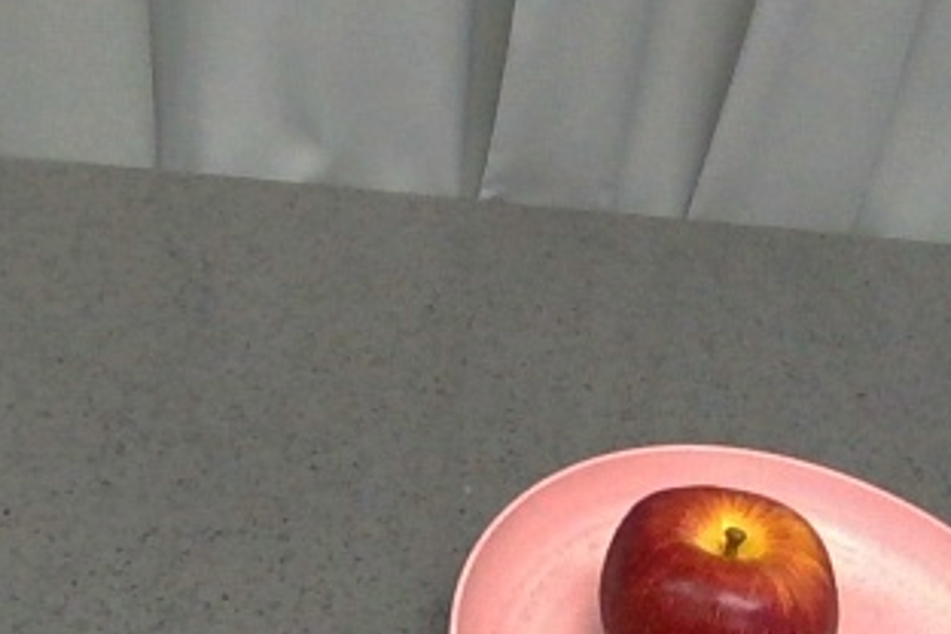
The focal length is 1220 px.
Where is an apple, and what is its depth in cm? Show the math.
Location: (717, 586)
Edge pixels: (601, 614), (836, 614)
Apparent span = 836 − 601 = 235 px
Actual span ≈ 7.4 cm
Depth = focal length × actual span ÷ apparent span = 1220 × 7.4 ÷ 235 = 38.4 cm
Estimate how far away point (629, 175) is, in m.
0.74
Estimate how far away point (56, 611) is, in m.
0.46
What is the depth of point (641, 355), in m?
0.62
